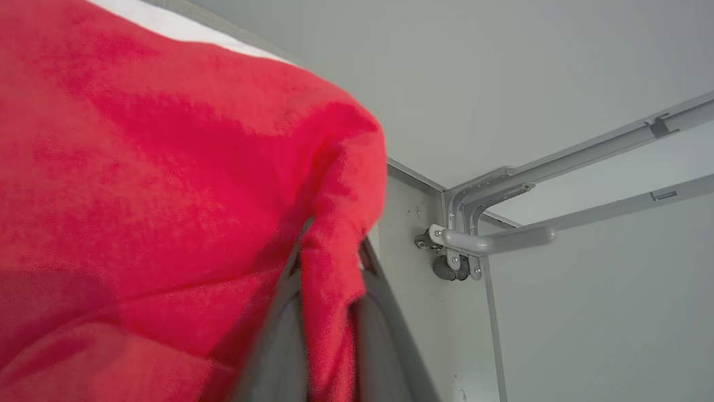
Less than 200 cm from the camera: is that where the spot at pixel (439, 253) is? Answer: yes
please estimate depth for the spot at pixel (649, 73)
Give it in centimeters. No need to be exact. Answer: approx. 55 cm
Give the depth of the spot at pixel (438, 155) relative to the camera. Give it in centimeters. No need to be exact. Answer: approx. 78 cm
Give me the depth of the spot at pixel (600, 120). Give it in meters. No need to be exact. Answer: approx. 0.65 m
